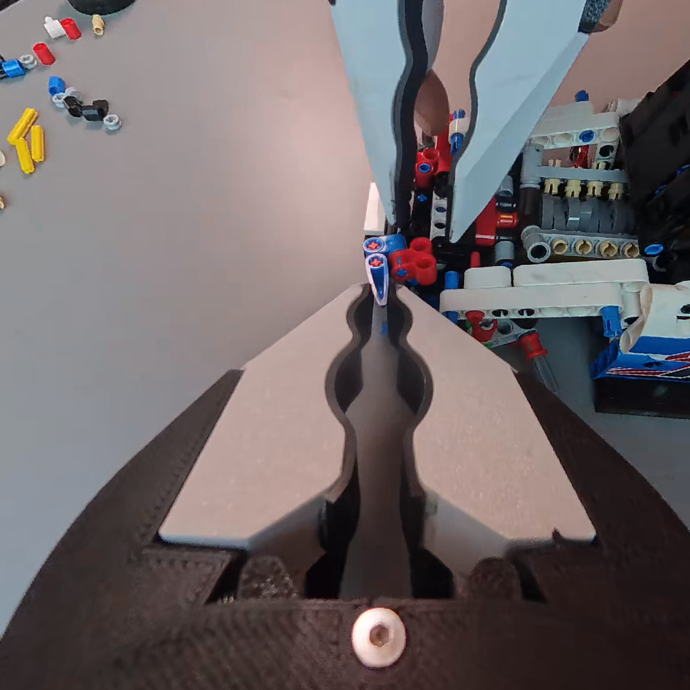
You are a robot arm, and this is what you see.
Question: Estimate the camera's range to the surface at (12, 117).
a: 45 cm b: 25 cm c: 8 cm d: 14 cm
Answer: b

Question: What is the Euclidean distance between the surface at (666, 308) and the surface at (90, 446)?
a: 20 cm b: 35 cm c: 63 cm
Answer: a

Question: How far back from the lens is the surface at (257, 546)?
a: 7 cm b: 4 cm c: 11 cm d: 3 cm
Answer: a

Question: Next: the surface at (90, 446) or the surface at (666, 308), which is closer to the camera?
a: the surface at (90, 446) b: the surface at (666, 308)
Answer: b

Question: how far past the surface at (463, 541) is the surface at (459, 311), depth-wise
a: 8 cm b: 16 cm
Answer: a

